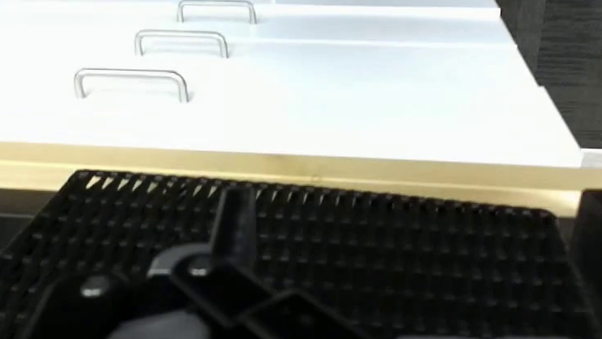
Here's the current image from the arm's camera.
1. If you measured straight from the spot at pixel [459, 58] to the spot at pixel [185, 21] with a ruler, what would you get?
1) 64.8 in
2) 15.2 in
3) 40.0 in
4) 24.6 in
2
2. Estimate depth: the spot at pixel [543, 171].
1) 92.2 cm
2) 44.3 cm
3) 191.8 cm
2
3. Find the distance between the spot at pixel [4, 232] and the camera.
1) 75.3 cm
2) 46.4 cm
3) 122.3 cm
2
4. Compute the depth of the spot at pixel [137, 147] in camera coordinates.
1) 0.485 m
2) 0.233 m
1
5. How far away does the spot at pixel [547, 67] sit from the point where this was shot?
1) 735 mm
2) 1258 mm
2
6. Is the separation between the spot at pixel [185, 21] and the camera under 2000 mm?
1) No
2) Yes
2
